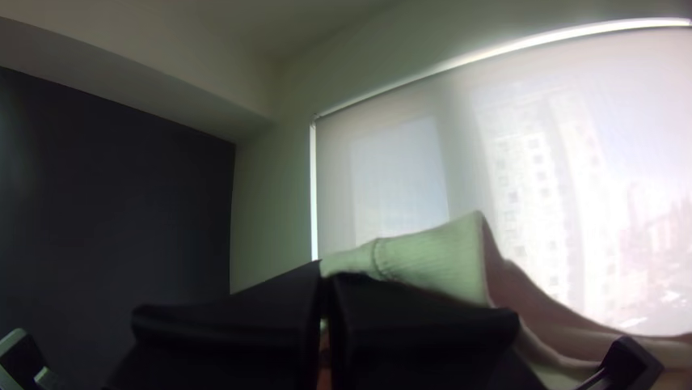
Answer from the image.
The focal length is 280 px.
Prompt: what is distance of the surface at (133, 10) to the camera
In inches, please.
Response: Around 27.8 in

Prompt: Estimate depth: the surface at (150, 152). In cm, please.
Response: Around 104.1 cm

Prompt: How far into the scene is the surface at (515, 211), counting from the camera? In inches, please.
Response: Around 26.9 in

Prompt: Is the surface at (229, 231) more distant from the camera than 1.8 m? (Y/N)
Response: N

